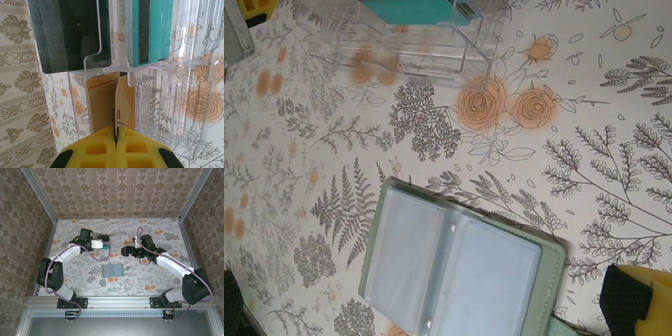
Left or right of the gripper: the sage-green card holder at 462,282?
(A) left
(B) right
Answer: B
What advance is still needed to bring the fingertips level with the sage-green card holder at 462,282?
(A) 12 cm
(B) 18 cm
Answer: A
